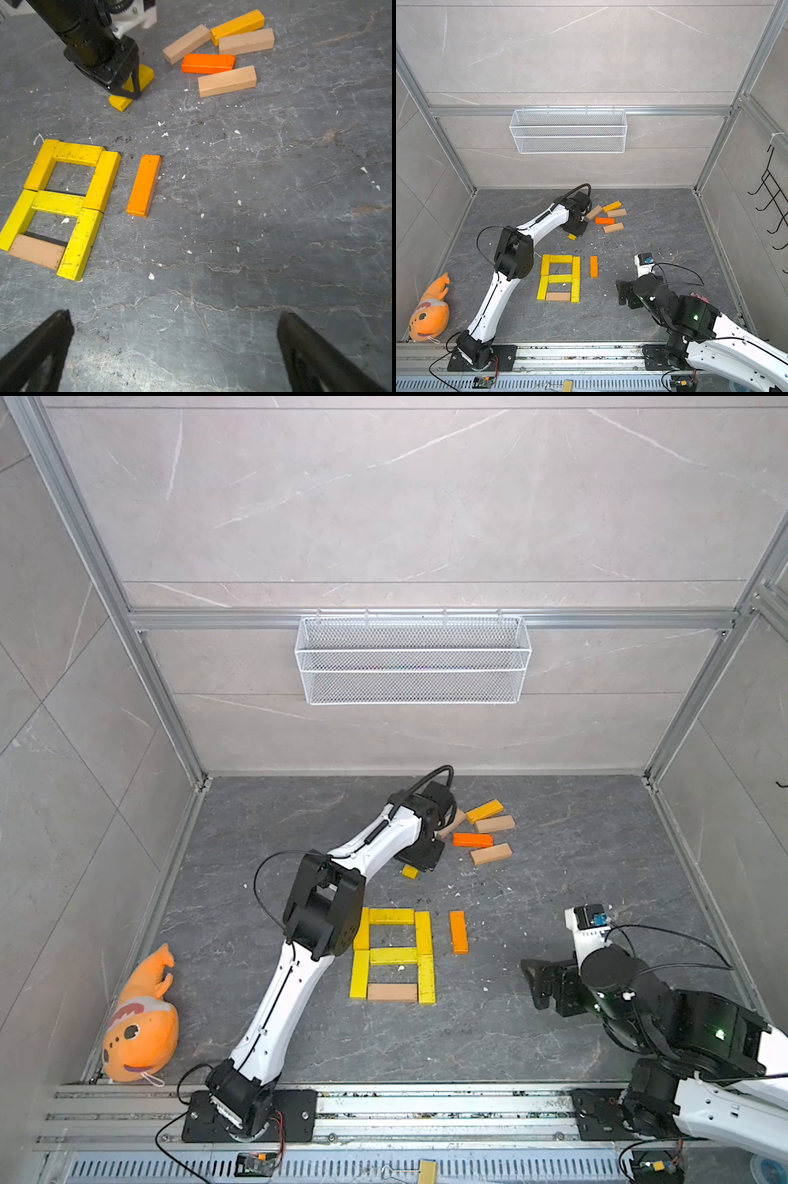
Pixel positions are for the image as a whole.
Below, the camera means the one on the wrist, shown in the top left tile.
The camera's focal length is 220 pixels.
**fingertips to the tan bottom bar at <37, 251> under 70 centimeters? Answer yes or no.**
Yes

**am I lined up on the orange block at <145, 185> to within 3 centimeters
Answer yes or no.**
No

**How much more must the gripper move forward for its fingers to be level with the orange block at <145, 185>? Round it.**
Roughly 22 centimeters

